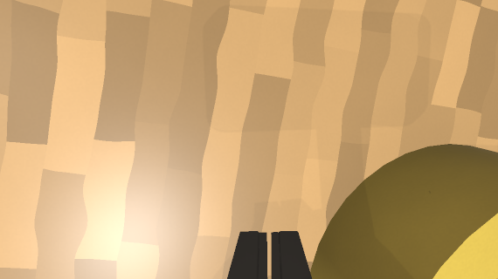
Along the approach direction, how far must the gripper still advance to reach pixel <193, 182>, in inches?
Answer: 0.8 inches
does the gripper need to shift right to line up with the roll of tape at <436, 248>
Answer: Yes
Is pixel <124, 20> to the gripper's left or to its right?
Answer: Left
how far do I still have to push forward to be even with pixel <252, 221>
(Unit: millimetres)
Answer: 22 millimetres
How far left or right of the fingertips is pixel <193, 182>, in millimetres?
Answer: 23 millimetres to the left
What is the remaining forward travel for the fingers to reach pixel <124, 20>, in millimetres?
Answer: 28 millimetres
